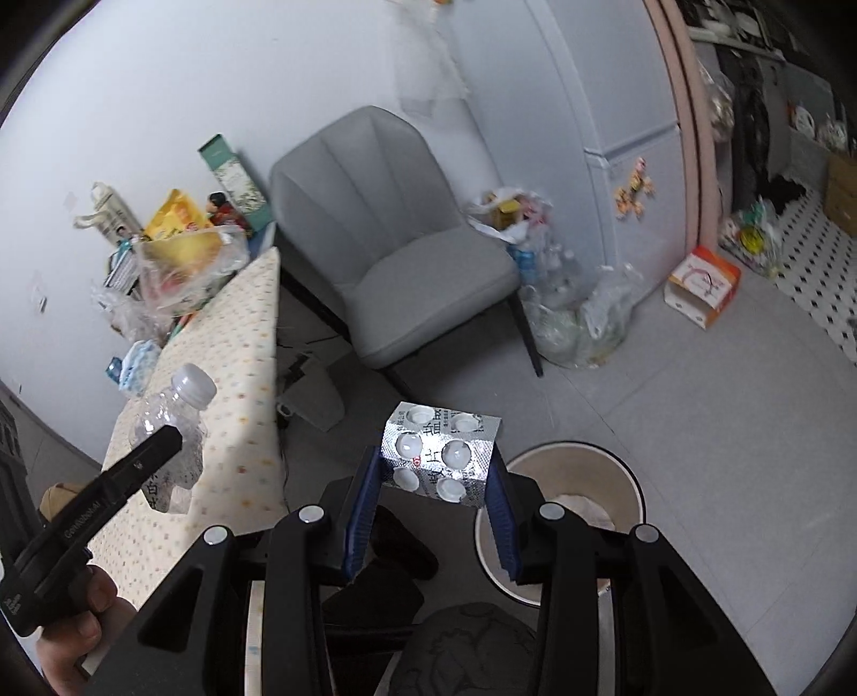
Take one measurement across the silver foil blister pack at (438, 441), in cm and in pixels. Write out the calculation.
Real size ≈ 3.3 cm
Edges: (427, 497), (445, 408)
Apparent size = √((445 − 427)² + (497 − 408)²) = 91 px
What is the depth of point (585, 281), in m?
0.971
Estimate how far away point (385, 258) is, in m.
0.971
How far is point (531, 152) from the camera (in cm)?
78.9
